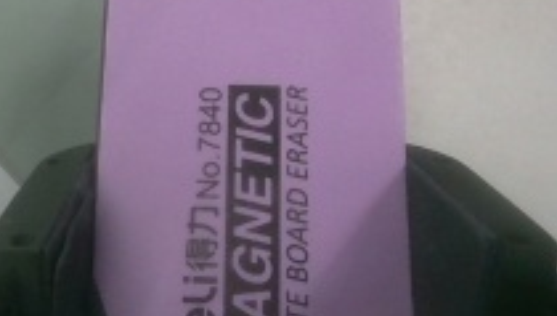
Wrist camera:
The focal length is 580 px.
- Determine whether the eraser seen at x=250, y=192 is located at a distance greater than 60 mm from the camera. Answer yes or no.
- yes
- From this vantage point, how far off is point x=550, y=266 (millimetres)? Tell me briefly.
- Maybe 73 mm.
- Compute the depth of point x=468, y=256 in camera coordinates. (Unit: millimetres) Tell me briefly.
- I'd say 75 mm.
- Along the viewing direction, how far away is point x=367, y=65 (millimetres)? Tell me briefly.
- Point x=367, y=65 sits about 88 mm away.
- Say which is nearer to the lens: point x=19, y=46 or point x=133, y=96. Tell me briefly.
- Point x=133, y=96 is closest.
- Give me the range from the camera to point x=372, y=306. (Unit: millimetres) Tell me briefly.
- 83 mm, roughly.
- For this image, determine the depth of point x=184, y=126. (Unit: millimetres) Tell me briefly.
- The camera is 82 mm from point x=184, y=126.
